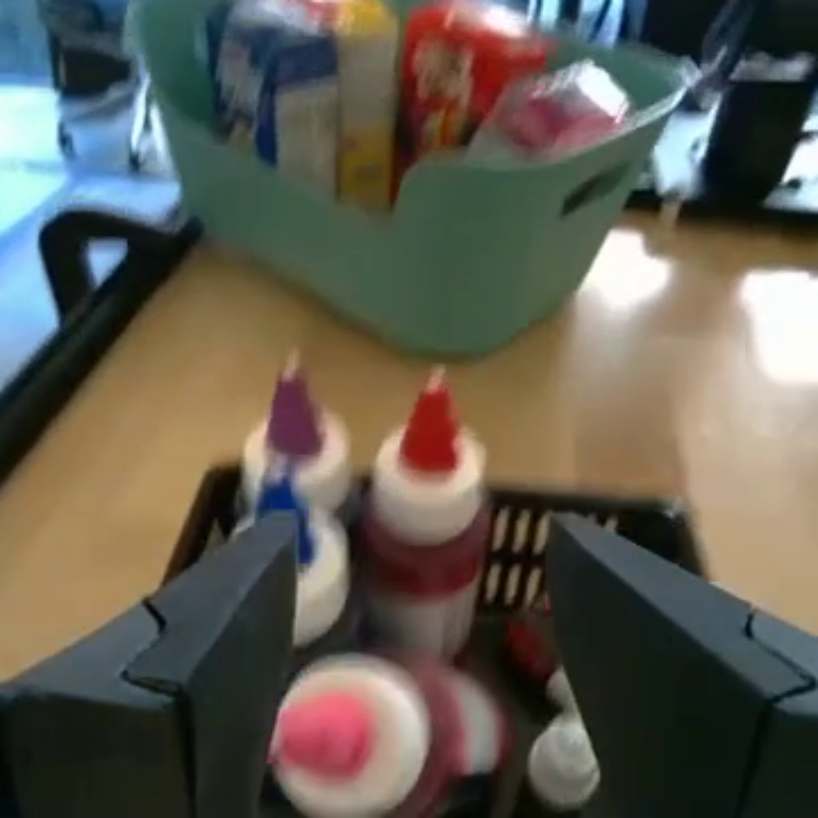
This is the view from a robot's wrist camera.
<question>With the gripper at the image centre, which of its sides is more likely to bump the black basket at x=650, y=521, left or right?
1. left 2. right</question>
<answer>2</answer>
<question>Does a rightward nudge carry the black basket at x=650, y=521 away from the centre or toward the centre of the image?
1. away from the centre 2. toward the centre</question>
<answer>1</answer>
